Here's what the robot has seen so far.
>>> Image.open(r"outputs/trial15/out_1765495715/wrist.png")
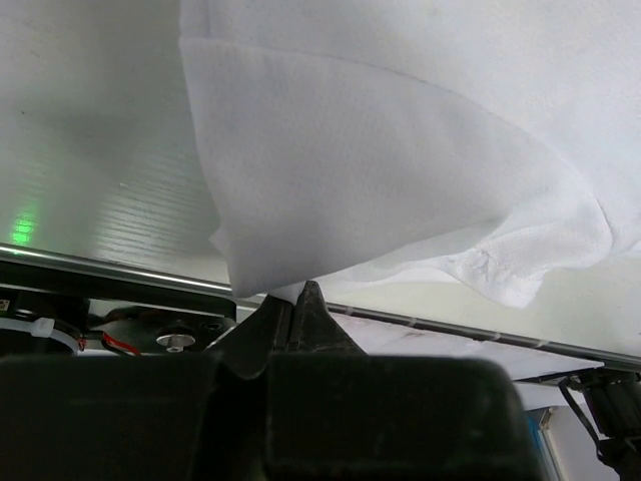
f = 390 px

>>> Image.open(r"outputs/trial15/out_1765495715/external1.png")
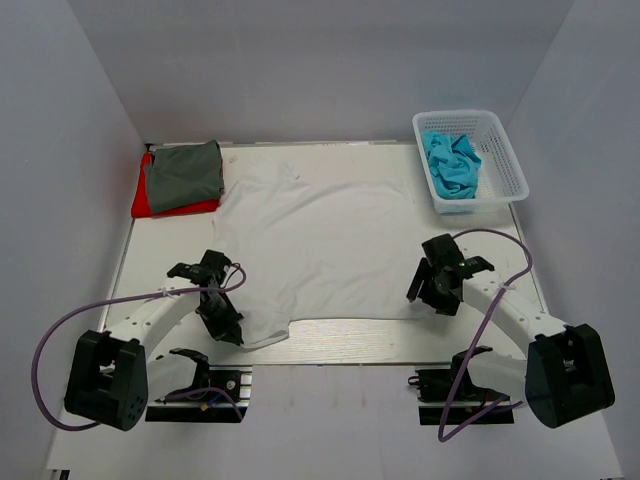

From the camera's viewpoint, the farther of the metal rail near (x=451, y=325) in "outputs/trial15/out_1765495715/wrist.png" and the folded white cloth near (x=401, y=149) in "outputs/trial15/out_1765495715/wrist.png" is the metal rail.
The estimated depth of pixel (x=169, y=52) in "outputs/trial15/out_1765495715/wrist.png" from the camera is 8.6 centimeters.
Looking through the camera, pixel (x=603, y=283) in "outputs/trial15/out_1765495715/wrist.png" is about 23.0 centimeters away.
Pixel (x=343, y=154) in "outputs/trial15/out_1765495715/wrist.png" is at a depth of 11.2 centimeters.
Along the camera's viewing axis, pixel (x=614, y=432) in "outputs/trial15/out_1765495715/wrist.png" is 44.3 centimeters out.
